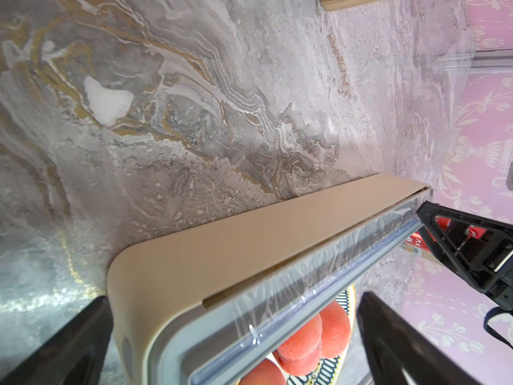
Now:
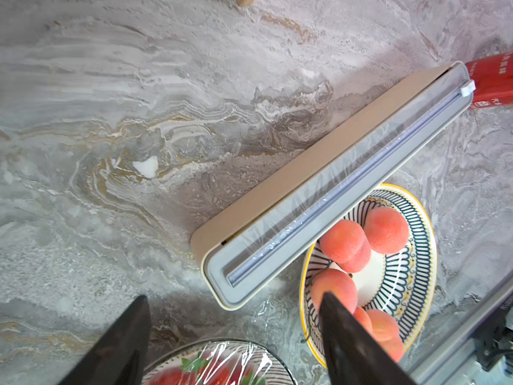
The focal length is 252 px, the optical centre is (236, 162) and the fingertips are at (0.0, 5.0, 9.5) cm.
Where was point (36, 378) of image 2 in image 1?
out of view
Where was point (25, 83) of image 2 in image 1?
out of view
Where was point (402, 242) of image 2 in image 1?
[342, 348]
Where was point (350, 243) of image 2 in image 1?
[311, 338]
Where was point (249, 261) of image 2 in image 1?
[229, 352]
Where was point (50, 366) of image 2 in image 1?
out of view
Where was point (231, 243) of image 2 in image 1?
[220, 307]
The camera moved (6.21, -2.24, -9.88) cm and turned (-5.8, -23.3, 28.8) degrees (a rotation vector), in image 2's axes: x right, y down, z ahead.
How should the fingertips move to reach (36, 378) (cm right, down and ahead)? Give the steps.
Same point in image 1: out of view, so can't triangulate
Depth by eye: about 20.6 cm
Right of the camera: about -16.4 cm
Down from the camera: about 16.6 cm
Offset = (right, down, depth) - fingertips = (-16.4, 16.6, 20.6) - (0.0, 5.0, 9.5) = (-16.4, 11.6, 11.1) cm
Is that point where the fingertips would close? no
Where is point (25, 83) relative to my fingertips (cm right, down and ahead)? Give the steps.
Same point in image 1: out of view, so can't triangulate
Depth by eye: about 19.6 cm
Right of the camera: about -16.4 cm
Down from the camera: about -5.8 cm
Offset = (right, down, depth) - fingertips = (-16.4, -5.8, 19.6) - (0.0, 5.0, 9.5) = (-16.4, -10.8, 10.1) cm
Is that point where the fingertips would close? no
